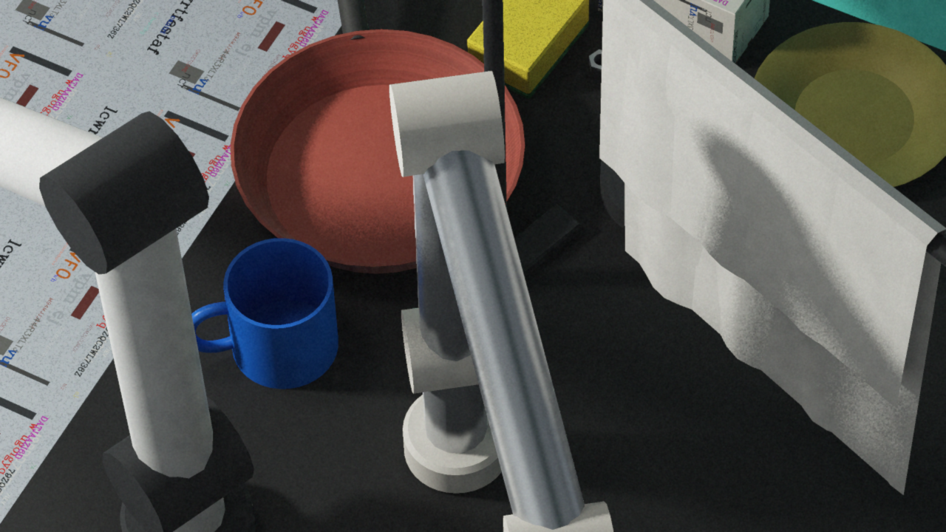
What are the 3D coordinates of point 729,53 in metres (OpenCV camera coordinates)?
(0.215, -0.178, 2.856)

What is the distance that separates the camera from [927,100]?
2839 millimetres

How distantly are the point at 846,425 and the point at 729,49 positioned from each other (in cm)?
48.2

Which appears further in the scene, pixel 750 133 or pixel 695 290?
pixel 695 290

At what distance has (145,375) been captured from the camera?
2.395m

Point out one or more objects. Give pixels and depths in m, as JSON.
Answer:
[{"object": "pan", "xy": [344, 142], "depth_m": 2.833}]

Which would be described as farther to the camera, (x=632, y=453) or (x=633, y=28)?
(x=632, y=453)

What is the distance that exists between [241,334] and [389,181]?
224mm

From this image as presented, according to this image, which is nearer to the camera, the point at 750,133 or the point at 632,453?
the point at 750,133

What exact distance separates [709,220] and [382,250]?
1.487ft

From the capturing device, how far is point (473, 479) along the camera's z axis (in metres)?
2.627

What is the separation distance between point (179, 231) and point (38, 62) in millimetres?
279

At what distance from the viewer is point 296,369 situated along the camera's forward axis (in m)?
2.681

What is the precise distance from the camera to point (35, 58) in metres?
3.703

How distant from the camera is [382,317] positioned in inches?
107.81

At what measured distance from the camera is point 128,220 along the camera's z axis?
2.233 metres

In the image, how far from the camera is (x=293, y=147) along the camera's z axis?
2.831 meters

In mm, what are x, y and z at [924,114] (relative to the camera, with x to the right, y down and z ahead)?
(375, -126, 2833)
